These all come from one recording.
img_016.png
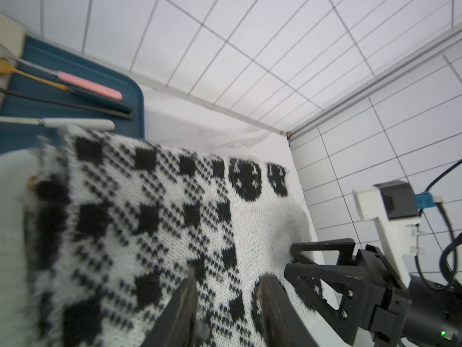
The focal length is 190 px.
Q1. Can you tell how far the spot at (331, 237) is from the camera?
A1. ~68.4 centimeters

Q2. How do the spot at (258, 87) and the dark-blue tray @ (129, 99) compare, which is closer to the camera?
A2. the dark-blue tray @ (129, 99)

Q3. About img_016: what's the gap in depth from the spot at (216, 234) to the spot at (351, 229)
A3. ~44.8 centimeters

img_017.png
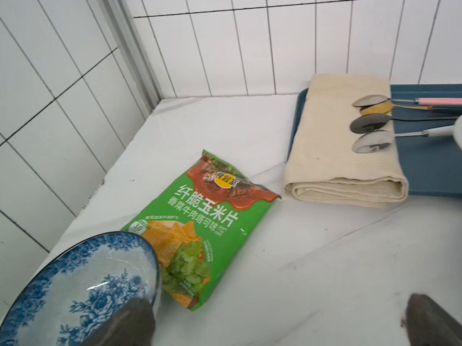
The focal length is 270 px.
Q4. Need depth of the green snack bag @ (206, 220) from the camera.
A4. ~31.0 centimeters

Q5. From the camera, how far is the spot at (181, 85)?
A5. ~56.5 centimeters

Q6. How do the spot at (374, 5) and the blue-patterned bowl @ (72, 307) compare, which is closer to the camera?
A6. the blue-patterned bowl @ (72, 307)

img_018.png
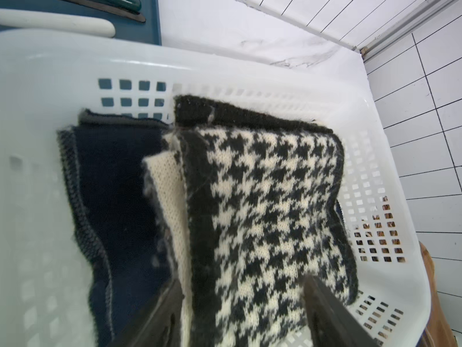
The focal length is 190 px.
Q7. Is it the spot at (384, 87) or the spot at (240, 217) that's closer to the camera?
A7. the spot at (240, 217)

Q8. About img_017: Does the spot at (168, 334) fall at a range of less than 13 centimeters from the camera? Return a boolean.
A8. false

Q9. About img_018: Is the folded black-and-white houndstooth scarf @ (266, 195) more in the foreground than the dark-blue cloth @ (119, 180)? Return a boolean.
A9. false

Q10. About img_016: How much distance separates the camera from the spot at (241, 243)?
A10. ~21.7 centimeters

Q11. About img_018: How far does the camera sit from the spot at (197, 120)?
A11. ~14.0 centimeters

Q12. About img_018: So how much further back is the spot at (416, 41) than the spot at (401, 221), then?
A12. ~24.0 centimeters

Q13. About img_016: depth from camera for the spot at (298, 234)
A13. ~29.3 centimeters

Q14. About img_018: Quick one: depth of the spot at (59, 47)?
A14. ~9.6 centimeters

